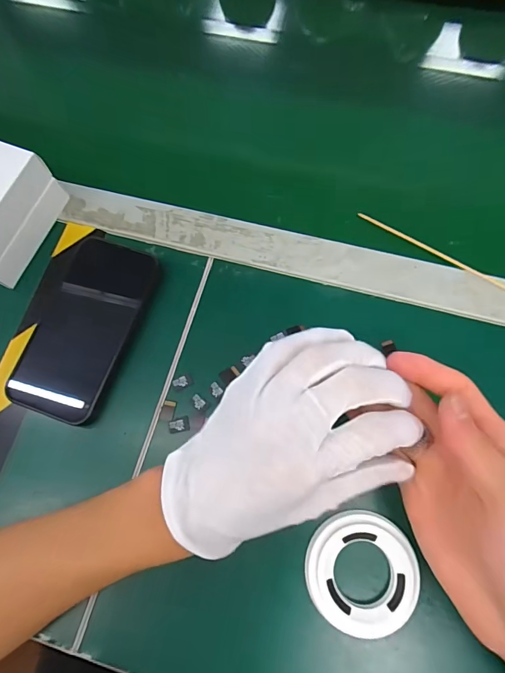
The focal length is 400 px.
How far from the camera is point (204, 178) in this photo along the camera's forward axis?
89.3 cm

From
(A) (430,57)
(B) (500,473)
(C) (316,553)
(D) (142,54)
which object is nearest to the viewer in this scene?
(B) (500,473)

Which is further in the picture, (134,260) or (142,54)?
(142,54)

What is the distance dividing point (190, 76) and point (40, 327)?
0.693 meters

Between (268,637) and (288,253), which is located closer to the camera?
(288,253)

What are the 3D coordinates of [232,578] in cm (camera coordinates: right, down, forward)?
(-2.1, 25.6, 41.9)

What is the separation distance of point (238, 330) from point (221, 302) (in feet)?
0.094

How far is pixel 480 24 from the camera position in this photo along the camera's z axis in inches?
18.03

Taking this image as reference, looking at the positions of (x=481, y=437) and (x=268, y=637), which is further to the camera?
(x=268, y=637)

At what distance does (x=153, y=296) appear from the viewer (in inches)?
13.08

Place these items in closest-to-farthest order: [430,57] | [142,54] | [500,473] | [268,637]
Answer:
[500,473]
[268,637]
[430,57]
[142,54]

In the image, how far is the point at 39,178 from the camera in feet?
1.072

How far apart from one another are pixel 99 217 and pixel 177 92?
573 mm

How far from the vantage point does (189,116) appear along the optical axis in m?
0.822

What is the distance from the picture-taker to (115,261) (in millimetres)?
328

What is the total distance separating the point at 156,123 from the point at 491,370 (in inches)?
29.96

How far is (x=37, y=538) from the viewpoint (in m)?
0.237

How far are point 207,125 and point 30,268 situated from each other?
63.8cm

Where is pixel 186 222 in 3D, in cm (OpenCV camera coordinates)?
(-5.9, -10.2, 35.4)

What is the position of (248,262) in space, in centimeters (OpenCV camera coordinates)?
(-0.4, -6.4, 34.1)

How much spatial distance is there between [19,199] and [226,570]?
1.328ft

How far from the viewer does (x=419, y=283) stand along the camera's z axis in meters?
0.325

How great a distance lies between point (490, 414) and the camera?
215mm
